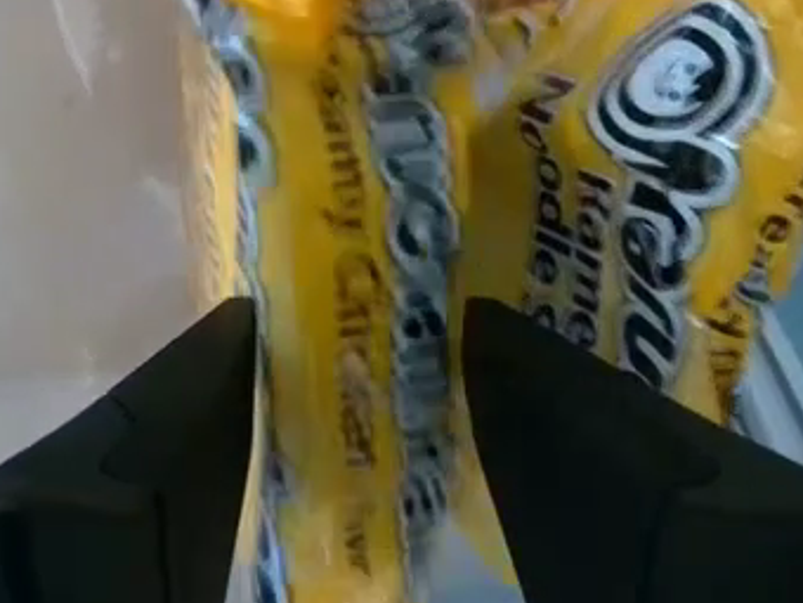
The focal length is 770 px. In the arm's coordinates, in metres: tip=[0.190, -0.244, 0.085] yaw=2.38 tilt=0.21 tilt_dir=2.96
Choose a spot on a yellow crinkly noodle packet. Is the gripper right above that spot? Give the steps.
Yellow crinkly noodle packet: at (343, 244)
Going straight down, the gripper lands at: (370, 336)
Offset right in the picture ≈ -0.007 m
Offset up in the picture ≈ 0.019 m
Picture right, in the arm's axes = (cos(yaw), sin(yaw)) = (cos(2.38), sin(2.38)) = (-0.724, 0.690)
Picture up, in the arm's axes = (-sin(yaw), cos(yaw)) = (-0.690, -0.724)
Move = offset right × picture right + offset up × picture up = -0.007 × (-0.724, 0.690) + 0.019 × (-0.690, -0.724) = (-0.008, -0.019) m
Goal = tip + move = (0.190, -0.244) + (-0.008, -0.019) = (0.182, -0.263) m
Distance to move = √((-0.008)² + (-0.019)²) = 0.021 m
Lined up (within 0.02 m)? 0.021 ≥ 0.02, so no
